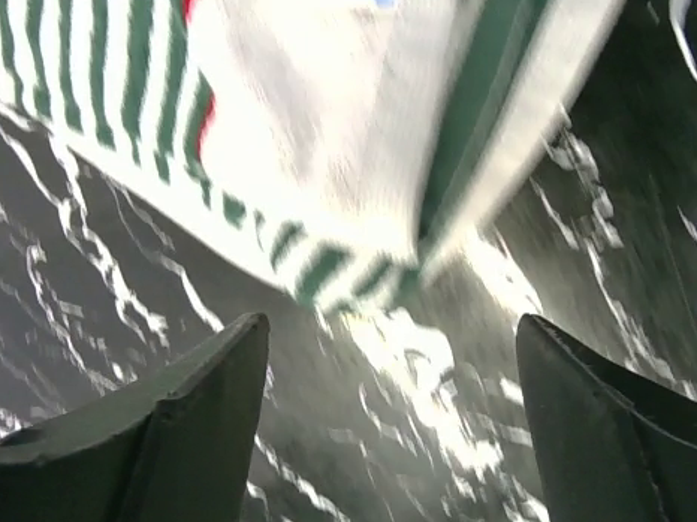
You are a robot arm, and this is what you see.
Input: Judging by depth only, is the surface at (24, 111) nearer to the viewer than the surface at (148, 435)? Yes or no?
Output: No
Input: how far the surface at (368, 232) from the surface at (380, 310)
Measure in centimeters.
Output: 7.7 cm
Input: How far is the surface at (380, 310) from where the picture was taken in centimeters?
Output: 25.1 cm
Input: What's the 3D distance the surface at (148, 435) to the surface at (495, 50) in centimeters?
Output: 14.1 cm
